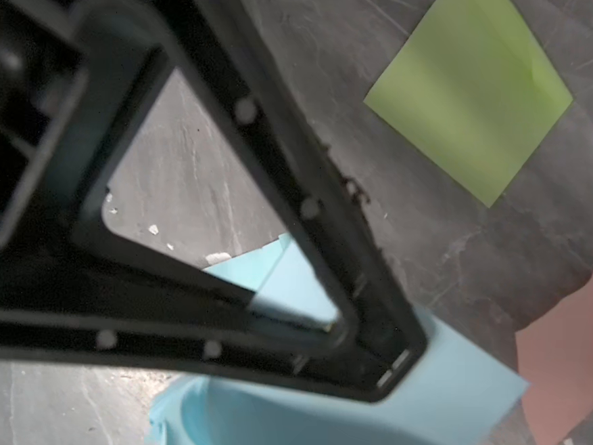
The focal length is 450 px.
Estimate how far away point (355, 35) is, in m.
0.21
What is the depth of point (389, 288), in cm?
7.1
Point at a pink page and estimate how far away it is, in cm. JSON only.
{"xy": [579, 349], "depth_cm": 20.3}
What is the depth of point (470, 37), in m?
0.21
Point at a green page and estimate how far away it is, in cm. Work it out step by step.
Pixel: (471, 92)
Edge pixels: (412, 33), (544, 136)
Size in pixels = √((544 - 412)² + (136 - 33)²) = 167 px
Real size ≈ 7.4 cm
Depth = focal length × real size / size in pixels = 450 × 7.4 / 167 = 19.9 cm
